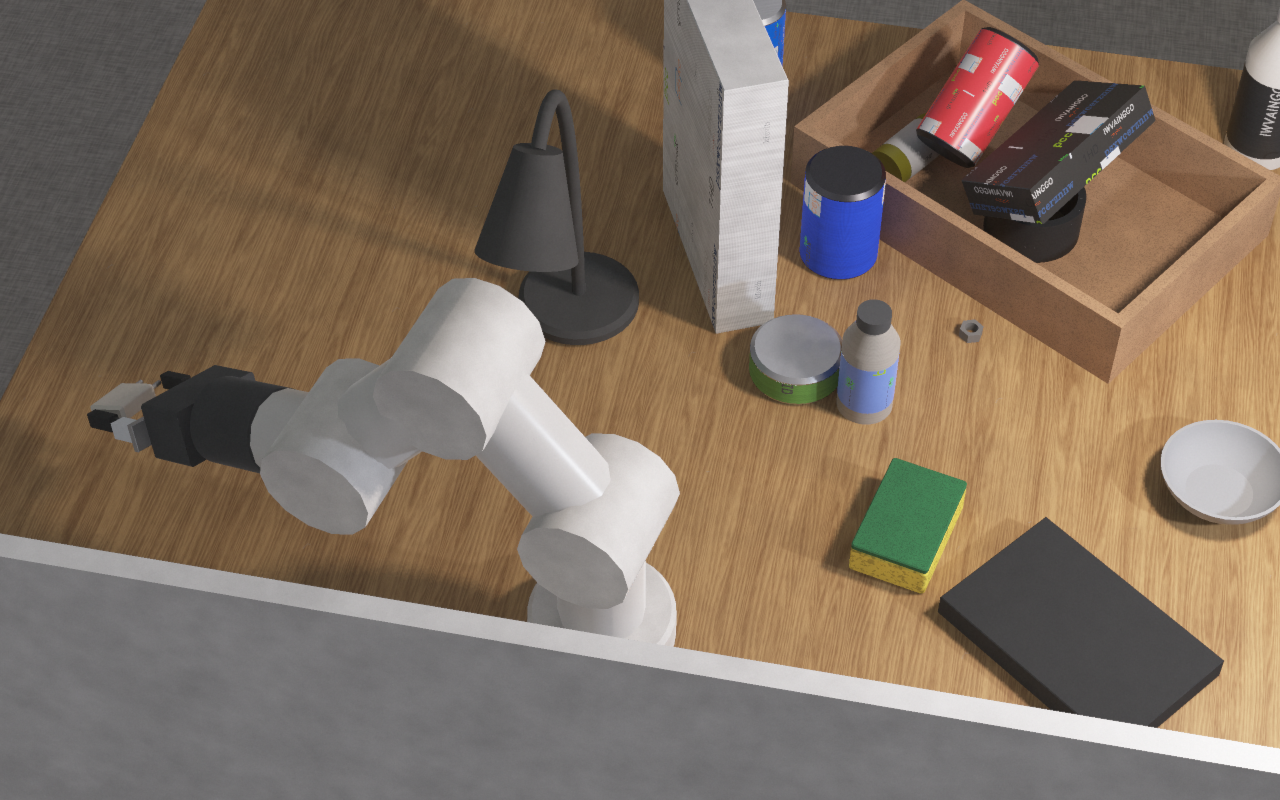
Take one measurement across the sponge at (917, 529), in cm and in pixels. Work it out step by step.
Real size ≈ 7.0 cm
Edge pixels: (869, 507), (946, 542)
Size in pixels = √((946 − 869)² + (542 − 507)²) = 85 px
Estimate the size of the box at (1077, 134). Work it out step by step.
Real size ≈ 19.0 cm
Edge pixels: (986, 215), (1134, 85)
Size in pixels = √((1134 − 986)² + (215 − 85)²) = 197 px
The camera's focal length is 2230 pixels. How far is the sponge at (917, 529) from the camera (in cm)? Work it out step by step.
Distance = focal length × real size ÷ size in pixels = 2230 × 7.0 ÷ 85 = 183.6 cm
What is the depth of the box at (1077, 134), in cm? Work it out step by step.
Distance = focal length × real size ÷ size in pixels = 2230 × 19.0 ÷ 197 = 215.1 cm
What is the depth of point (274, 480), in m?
1.691
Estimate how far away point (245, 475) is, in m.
1.946
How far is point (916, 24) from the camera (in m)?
3.627
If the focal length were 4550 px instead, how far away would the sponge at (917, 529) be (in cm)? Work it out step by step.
Distance = focal length × real size ÷ size in pixels = 4550 × 7.0 ÷ 85 = 374.7 cm
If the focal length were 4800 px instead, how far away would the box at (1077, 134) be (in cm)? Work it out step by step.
Distance = focal length × real size ÷ size in pixels = 4800 × 19.0 ÷ 197 = 462.9 cm
